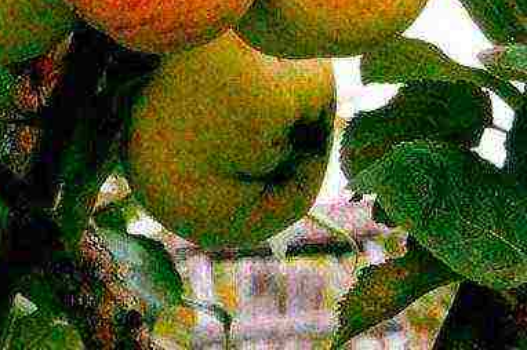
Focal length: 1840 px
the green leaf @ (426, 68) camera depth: 569mm
